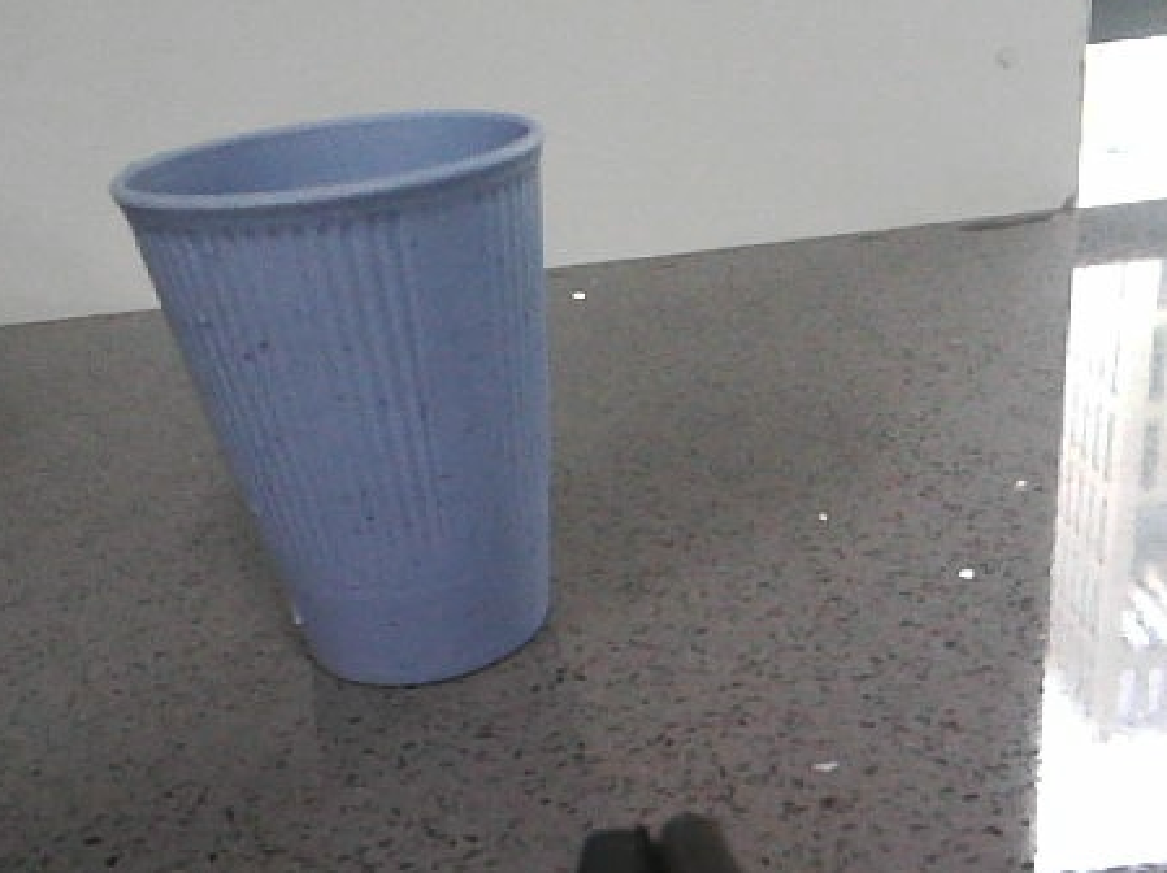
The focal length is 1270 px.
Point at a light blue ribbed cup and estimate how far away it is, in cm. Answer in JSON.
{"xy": [346, 268], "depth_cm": 21.9}
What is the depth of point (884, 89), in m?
0.531
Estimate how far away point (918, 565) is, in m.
0.301
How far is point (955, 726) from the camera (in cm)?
24.4
